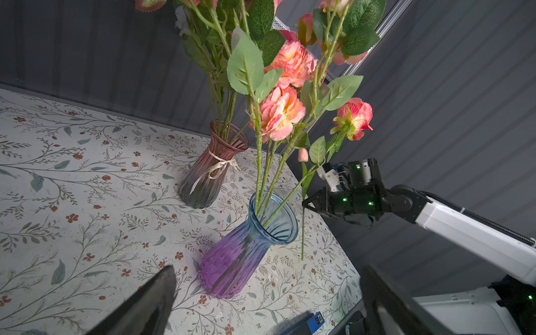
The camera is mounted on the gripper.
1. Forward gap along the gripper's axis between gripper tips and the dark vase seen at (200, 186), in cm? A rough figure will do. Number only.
33
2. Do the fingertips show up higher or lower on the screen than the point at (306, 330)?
higher
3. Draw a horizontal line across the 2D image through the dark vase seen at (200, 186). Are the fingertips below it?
yes
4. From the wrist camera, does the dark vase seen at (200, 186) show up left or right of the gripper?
left
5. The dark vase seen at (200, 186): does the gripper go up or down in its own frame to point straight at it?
down
